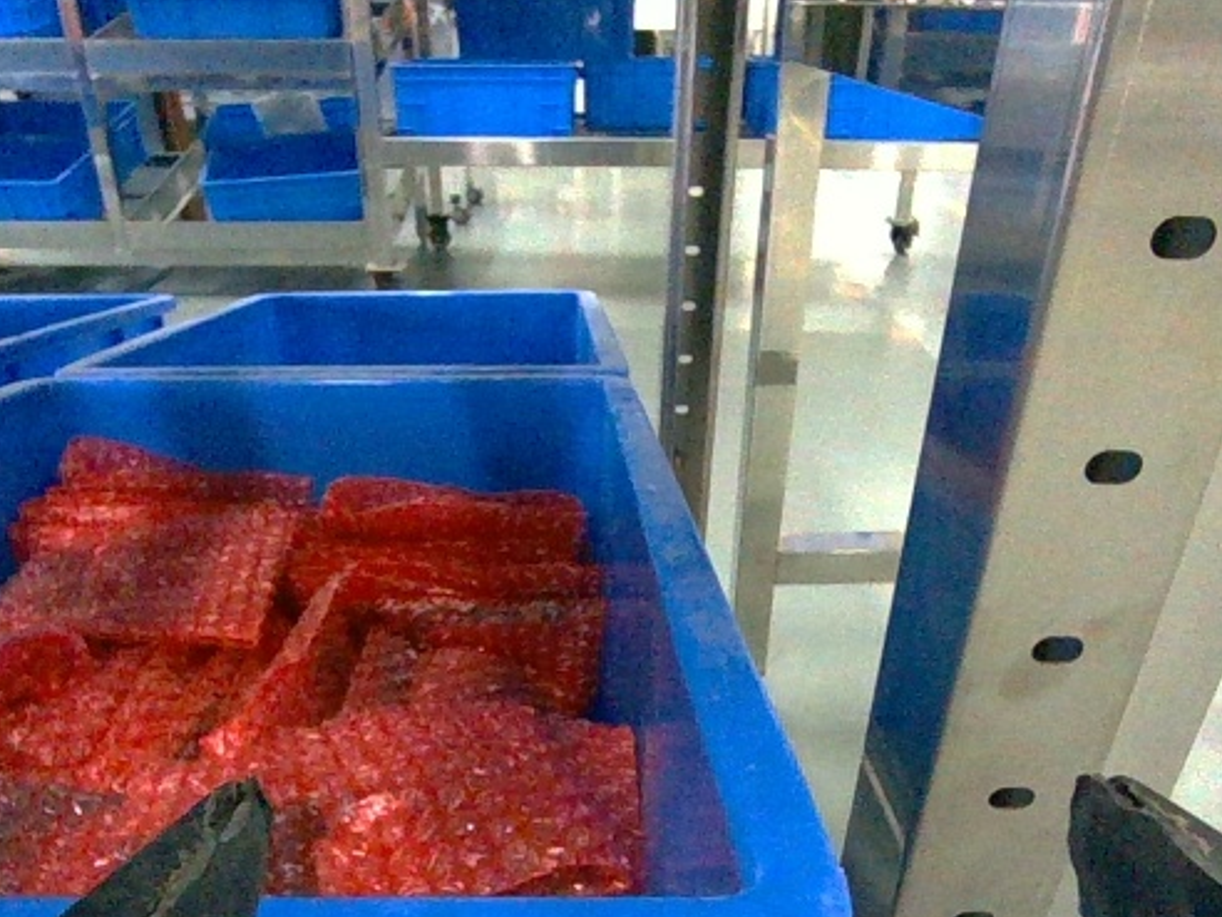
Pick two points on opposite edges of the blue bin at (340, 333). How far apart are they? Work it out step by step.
Real size ~ 34.1 cm
Edge pixels: (154, 335), (611, 332)
Apparent size = sqrt((611 - 154)**2 + (335 - 332)**2) = 457 px
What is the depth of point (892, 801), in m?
0.294
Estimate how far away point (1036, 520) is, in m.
0.227
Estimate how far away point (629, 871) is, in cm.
27.7
